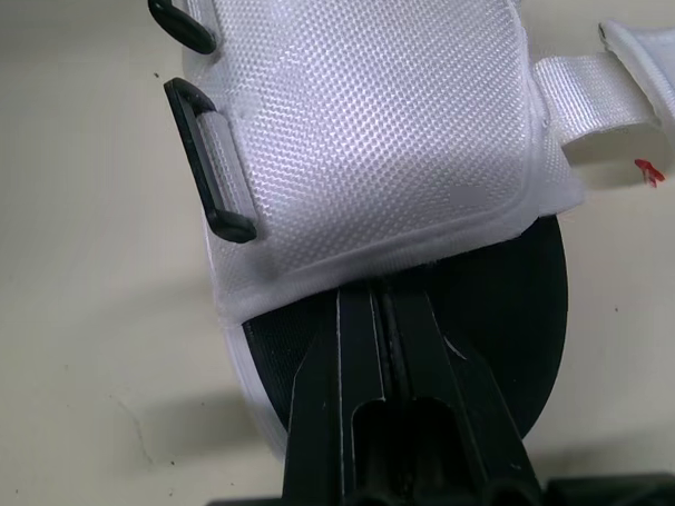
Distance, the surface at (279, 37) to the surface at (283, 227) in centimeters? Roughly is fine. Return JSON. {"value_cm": 4}
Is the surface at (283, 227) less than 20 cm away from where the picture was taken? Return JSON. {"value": true}
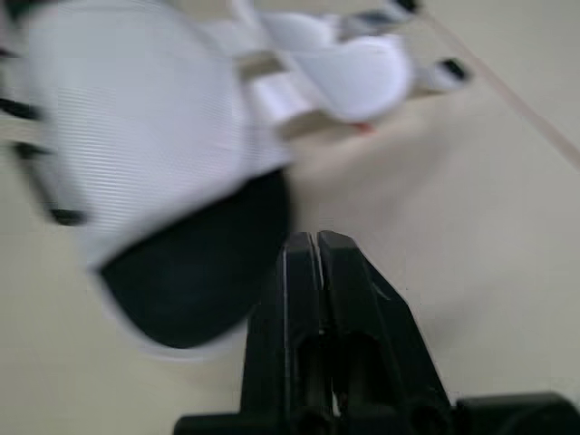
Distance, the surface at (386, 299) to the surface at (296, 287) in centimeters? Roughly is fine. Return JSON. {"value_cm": 2}
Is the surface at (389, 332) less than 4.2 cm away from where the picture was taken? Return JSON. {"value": false}
